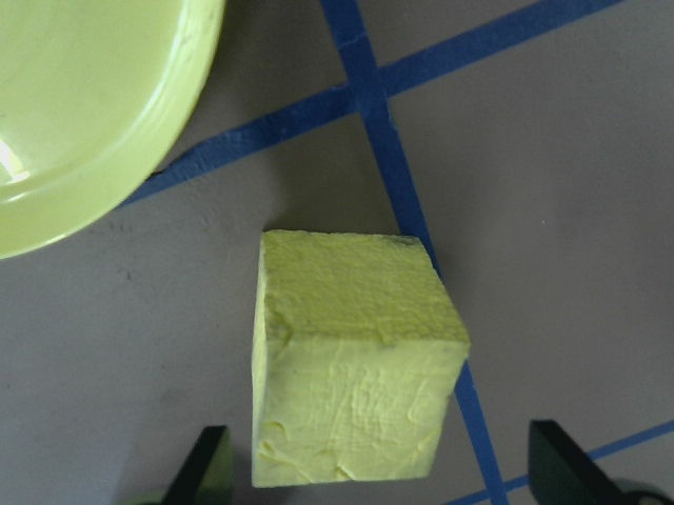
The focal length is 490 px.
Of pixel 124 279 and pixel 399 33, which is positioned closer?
pixel 399 33

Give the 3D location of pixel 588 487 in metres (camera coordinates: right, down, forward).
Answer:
(0.056, 0.054, 0.110)

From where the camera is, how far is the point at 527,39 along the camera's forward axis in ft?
0.506

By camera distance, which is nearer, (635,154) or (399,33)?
(399,33)

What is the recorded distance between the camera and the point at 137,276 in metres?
0.176

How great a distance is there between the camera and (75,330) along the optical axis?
0.604 feet

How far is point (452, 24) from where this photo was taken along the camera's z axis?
14.9 cm

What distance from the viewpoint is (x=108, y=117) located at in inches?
5.50

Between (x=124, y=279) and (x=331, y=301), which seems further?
(x=124, y=279)

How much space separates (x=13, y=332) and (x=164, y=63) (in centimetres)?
12.0

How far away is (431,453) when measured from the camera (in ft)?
0.514

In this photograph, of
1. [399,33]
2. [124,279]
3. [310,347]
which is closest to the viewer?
[310,347]

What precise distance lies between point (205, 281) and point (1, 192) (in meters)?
0.069

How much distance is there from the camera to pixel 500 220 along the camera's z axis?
7.34 inches

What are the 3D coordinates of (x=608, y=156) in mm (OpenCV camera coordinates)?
(98, -35, 179)

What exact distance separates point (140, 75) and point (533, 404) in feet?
0.739

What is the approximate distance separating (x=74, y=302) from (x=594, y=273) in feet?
0.680

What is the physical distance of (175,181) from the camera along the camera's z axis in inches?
6.33

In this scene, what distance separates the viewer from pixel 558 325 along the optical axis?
0.219 meters

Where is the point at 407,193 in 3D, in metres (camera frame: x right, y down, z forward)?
(0.024, -0.021, 0.175)

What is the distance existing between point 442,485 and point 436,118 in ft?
0.667

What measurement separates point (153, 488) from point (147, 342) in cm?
9.1

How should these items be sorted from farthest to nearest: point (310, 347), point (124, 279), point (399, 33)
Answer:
point (124, 279) > point (399, 33) > point (310, 347)
